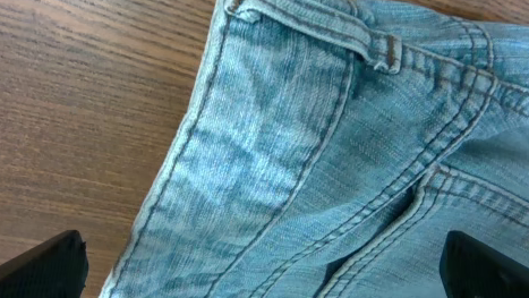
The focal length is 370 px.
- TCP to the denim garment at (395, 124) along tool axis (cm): 5
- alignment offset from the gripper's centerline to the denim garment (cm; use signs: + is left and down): (-5, -1)
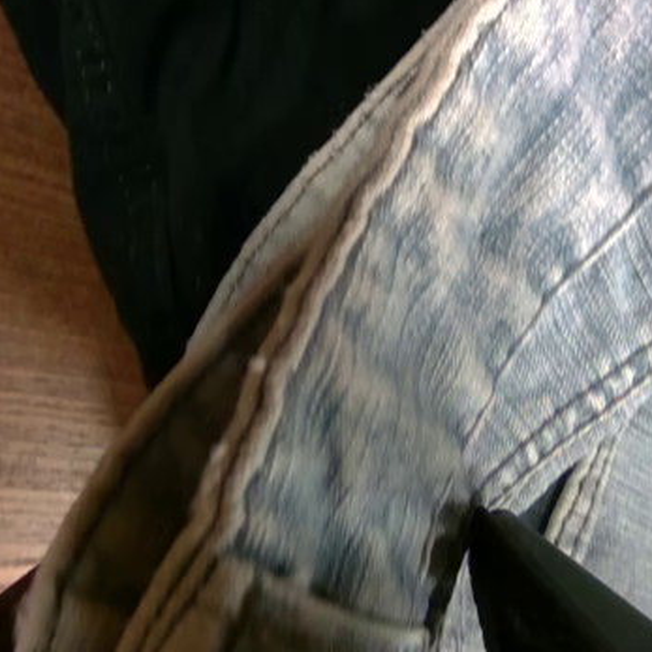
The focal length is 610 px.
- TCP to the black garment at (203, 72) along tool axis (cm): 7
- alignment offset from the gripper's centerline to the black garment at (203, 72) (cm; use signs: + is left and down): (3, -6)
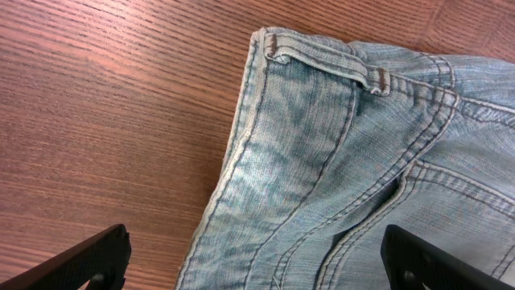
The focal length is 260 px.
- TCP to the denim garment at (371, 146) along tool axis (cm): 5
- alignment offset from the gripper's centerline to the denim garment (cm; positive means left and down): (-6, -1)
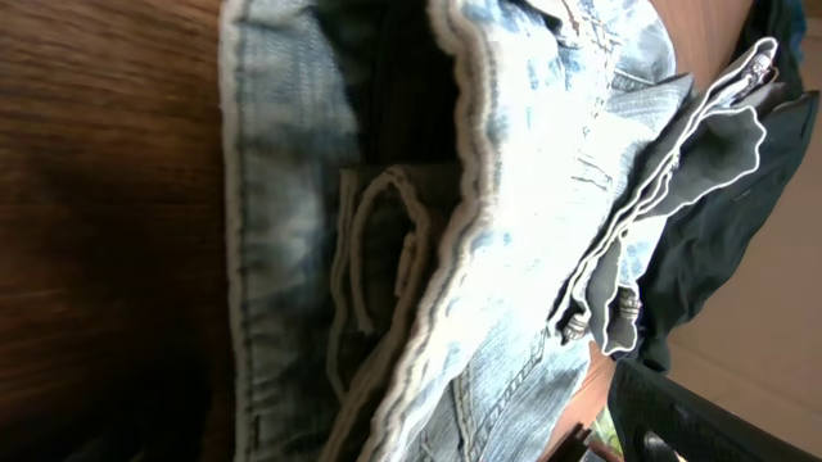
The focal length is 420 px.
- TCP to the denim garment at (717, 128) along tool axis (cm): 19
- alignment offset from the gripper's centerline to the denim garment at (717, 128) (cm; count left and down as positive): (-19, -2)
